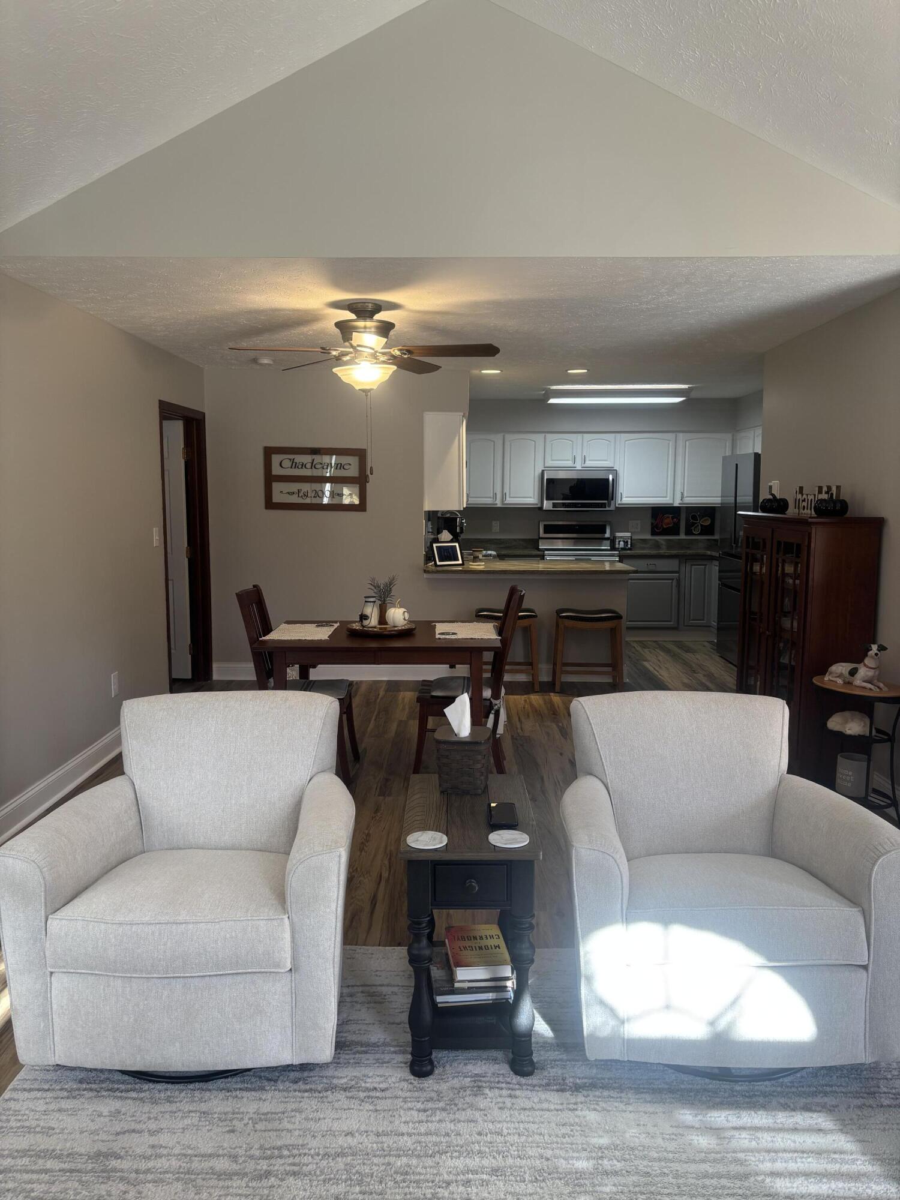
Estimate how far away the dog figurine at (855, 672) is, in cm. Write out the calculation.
Edges: (825, 674), (879, 673)
Actual size: about 24.7 cm
Size in the image = sqrt((879 - 825)^2 + (674 - 673)^2) = 54 px
Focal length: about 900 px
Distance = focal length * actual size / size in the image = 900 * 24.7 / 54 = 411.7 cm
